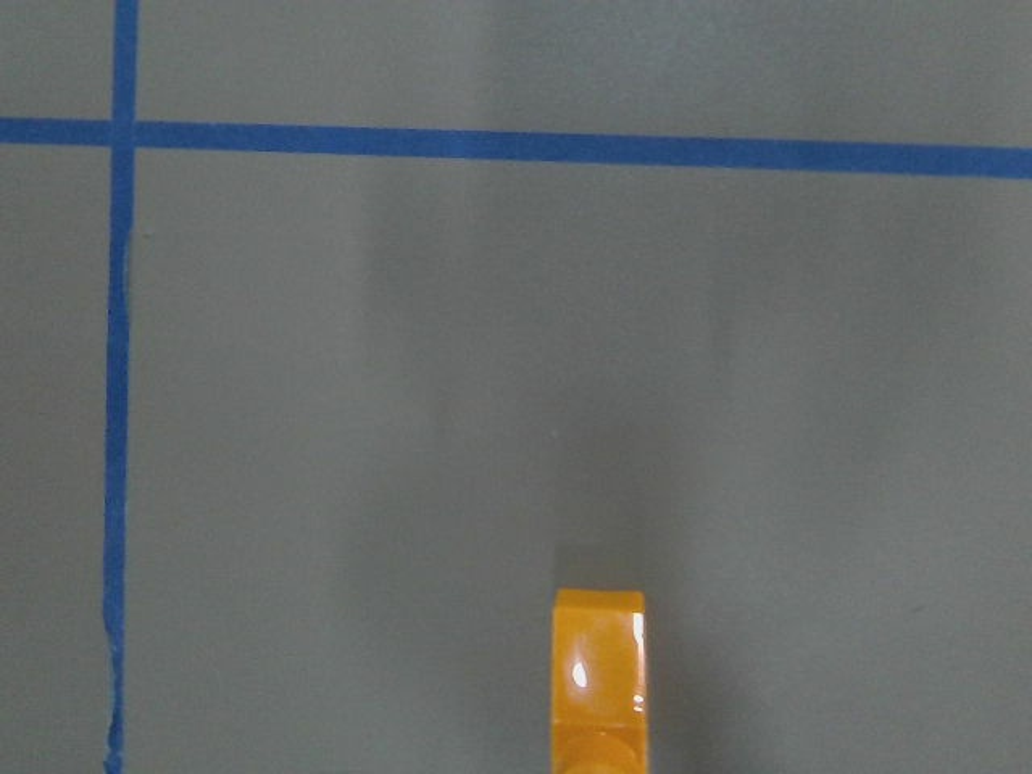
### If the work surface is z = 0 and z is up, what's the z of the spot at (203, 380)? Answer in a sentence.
Relative to the work surface, the height of the spot at (203, 380) is 0 millimetres.

